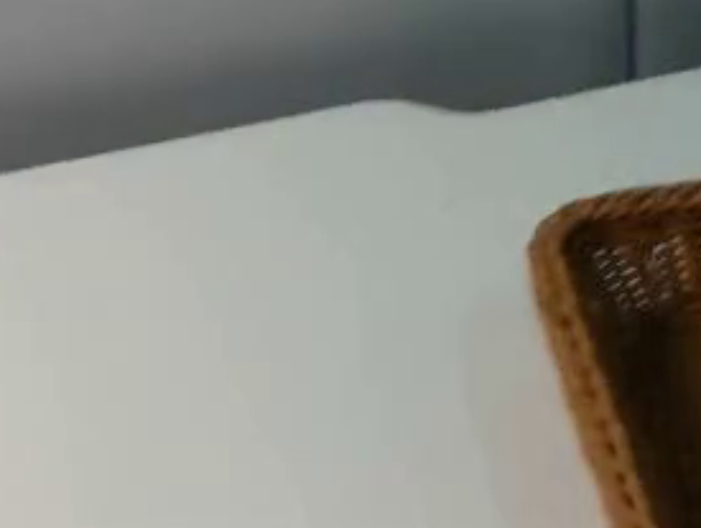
- Is point 613,394 more in the foreground than point 123,258? Return a boolean.
- True
- Compute the norm of the vector from point 421,210 to point 613,394.
- 19.8 centimeters
- Guess how far point 235,182 is from the lens.
- 76.8 centimeters
- Estimate the camera's range to point 521,378.
- 64.9 centimeters
- What depth would a depth sensor at the camera report for point 628,154?
- 75.5 centimeters
- What's the distance to point 340,57 from the camera position?
- 81.4 centimeters
